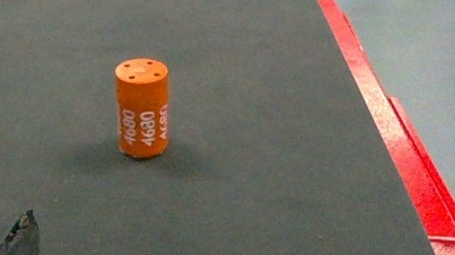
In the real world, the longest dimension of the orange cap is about 8.8cm.
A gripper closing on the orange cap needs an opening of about 4.1cm.
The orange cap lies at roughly 44.2cm from the camera.
